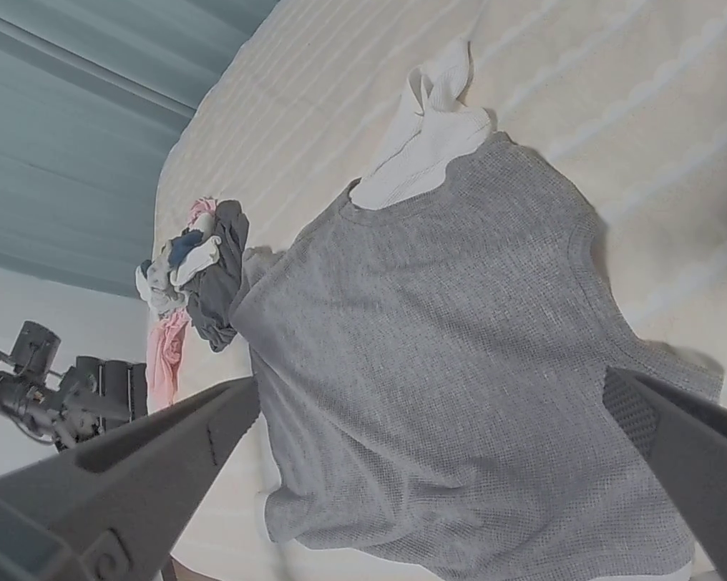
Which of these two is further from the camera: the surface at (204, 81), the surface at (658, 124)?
surface at (204, 81)

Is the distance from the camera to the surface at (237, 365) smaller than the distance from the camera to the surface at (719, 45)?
No.

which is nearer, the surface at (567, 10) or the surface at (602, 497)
surface at (602, 497)

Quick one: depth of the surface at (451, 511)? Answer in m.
0.314

